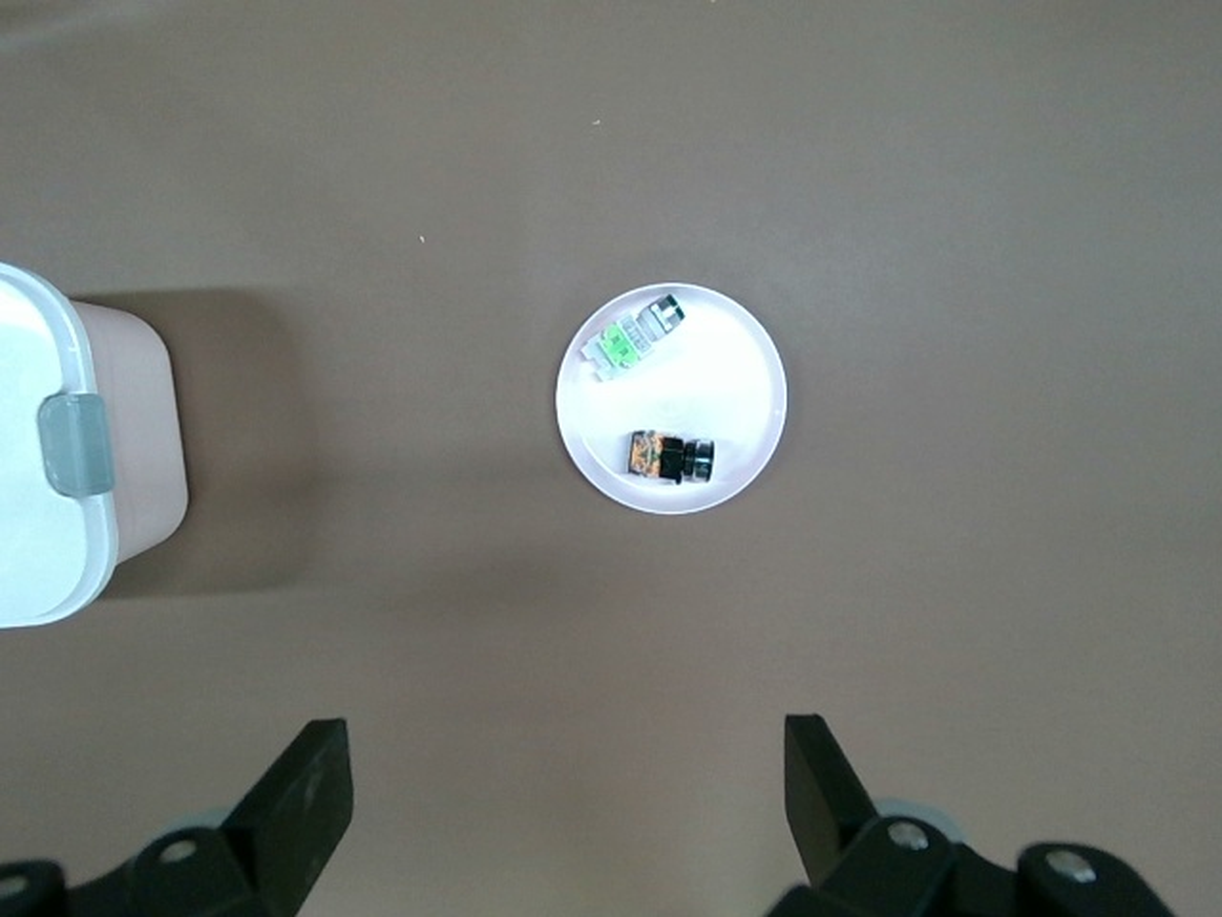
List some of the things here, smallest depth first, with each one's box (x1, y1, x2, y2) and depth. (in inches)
1. white plastic container: [0, 264, 187, 627], 18.5 in
2. white round plate: [556, 283, 787, 514], 23.8 in

